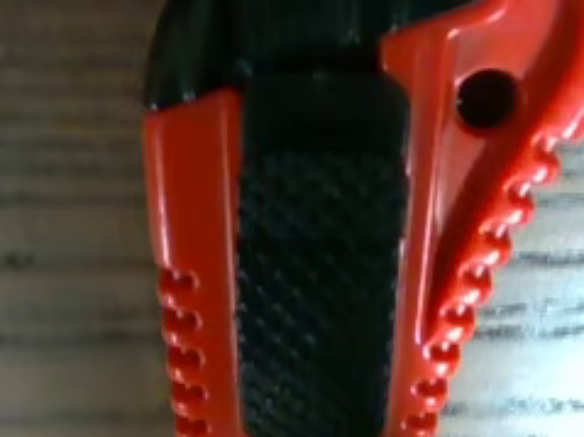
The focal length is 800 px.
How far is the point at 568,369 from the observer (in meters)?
0.08

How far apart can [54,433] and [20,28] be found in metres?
0.05

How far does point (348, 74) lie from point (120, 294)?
36mm

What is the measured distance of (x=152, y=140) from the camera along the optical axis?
67mm

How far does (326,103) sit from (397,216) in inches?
0.42

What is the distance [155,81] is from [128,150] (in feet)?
0.04

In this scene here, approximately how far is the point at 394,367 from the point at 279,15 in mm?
32

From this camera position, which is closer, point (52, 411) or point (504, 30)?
point (504, 30)

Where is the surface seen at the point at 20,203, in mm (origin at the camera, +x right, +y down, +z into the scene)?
(-27, -1, 79)

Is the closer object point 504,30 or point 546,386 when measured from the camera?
point 504,30

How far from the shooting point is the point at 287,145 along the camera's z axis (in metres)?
0.06

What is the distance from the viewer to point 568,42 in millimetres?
62

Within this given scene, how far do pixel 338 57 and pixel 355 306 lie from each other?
0.82 inches

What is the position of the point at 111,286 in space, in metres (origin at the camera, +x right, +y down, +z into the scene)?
(-0.019, 0.007, 0.082)

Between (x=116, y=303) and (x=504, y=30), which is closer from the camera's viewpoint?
(x=504, y=30)

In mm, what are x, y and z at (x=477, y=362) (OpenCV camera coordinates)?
(20, 15, 84)

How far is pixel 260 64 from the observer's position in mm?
63

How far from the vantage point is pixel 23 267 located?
8.2cm

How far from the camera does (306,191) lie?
2.53 inches

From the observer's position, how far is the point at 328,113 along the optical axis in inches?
2.46

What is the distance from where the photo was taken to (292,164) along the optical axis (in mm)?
63
